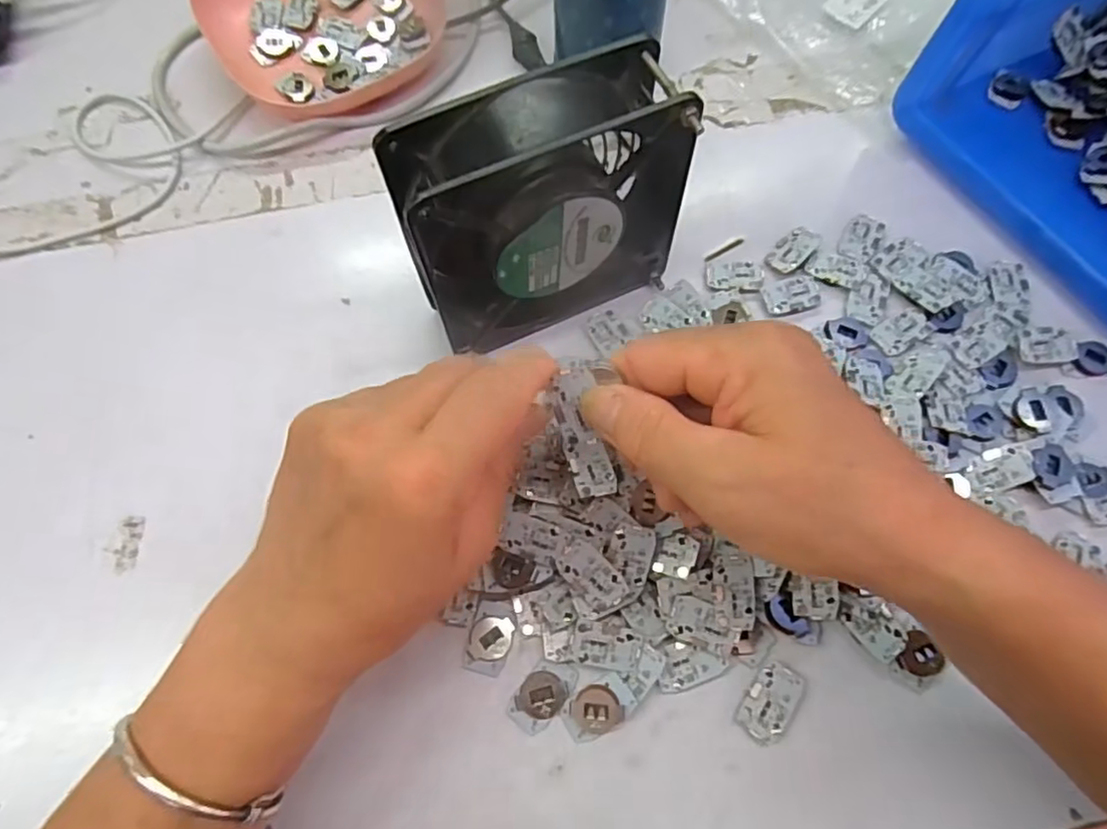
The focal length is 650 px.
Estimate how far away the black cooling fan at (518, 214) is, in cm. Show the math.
Edges: (400, 227), (703, 109)
Physical span ≈ 14.6 cm
Span in pixels = √((703 - 400)² + (227 - 109)²) = 325 px
Distance from the camera = focal length · physical span / span in pixels = 650 · 14.6 / 325 = 29.2 cm
